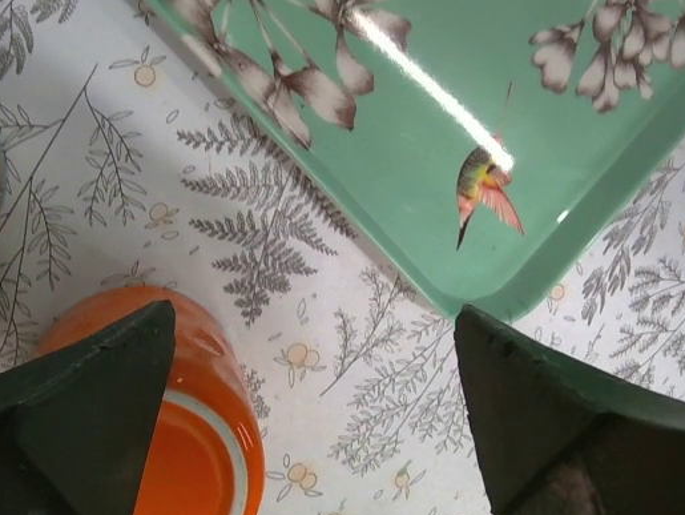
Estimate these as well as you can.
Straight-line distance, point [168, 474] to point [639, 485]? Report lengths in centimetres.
Around 12.2 cm.

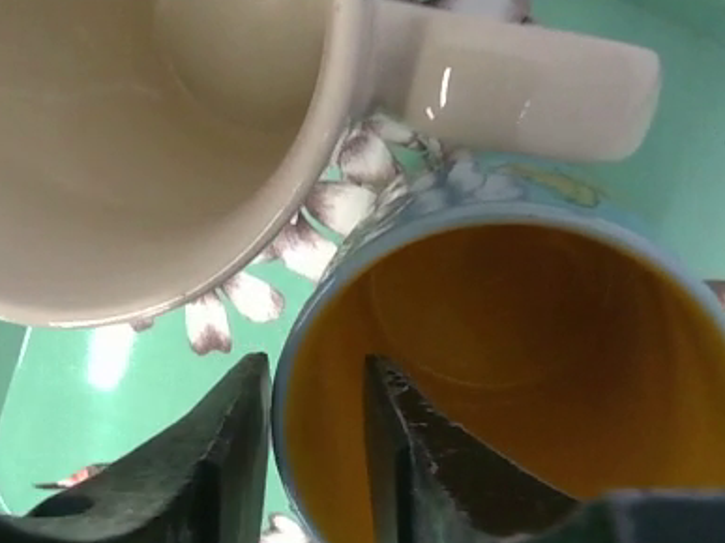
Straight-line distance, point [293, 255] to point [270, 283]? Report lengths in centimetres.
Around 1.3 cm.

